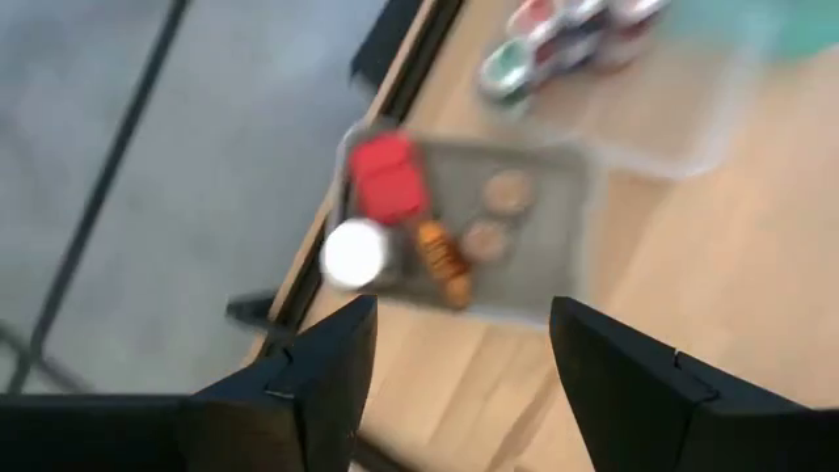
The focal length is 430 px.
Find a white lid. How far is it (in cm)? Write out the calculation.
Position in the image: (354, 255)
Edge pixels: (354, 219), (354, 289)
Span in pixels = 289 - 219 = 70 px
Real span ≈ 4.8 cm
Distance = focal length · real span / span in pixels = 430 · 4.8 / 70 = 29.5 cm
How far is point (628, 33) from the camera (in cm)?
30.3
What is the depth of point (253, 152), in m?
1.354
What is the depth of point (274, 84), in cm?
135.3
